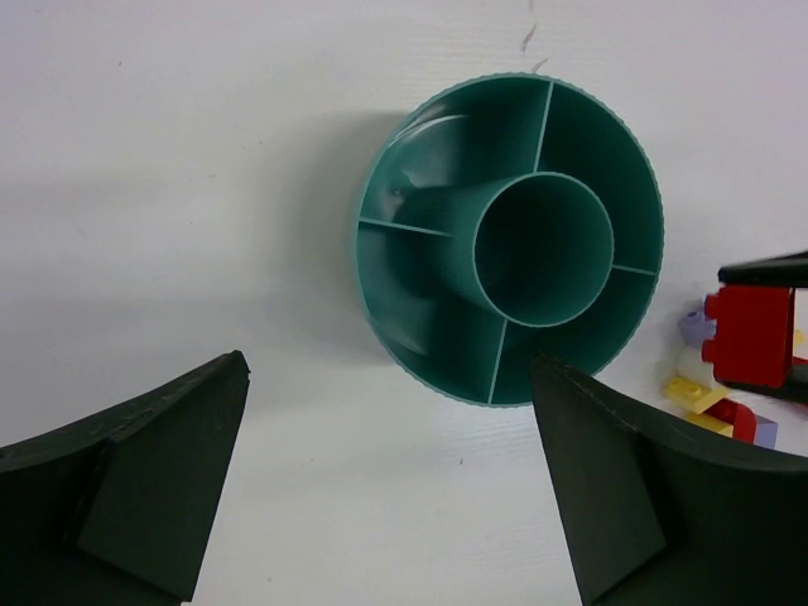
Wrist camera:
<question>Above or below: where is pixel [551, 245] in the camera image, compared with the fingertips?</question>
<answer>Above.</answer>
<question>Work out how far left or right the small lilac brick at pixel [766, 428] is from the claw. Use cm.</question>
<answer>Right by 26.2 centimetres.</answer>
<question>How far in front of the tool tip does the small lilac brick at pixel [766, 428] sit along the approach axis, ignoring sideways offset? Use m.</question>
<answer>Around 0.072 metres.</answer>
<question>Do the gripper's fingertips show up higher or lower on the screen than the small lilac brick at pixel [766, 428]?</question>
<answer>Higher.</answer>
